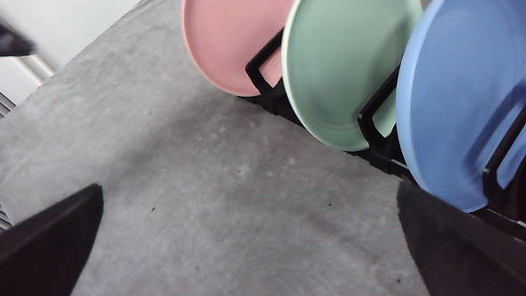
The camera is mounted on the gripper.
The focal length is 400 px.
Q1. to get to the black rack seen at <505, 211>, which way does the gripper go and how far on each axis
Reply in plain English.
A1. Looks like 21.5 centimeters right, 13.8 centimeters down and 17.7 centimeters forward.

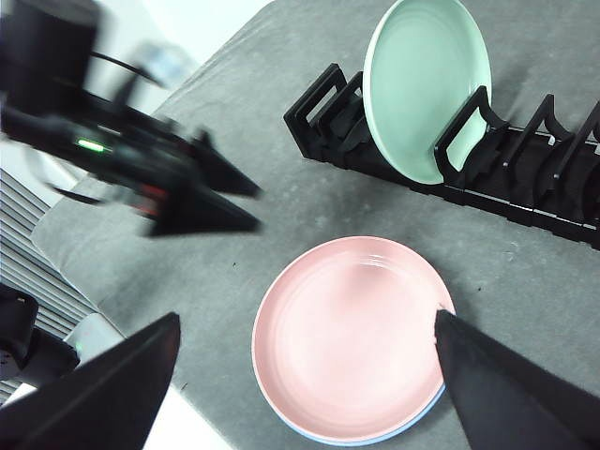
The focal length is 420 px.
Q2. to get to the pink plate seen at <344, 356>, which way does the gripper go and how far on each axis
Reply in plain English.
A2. Looks like 3.6 centimeters right, 20.0 centimeters down and 23.6 centimeters forward.

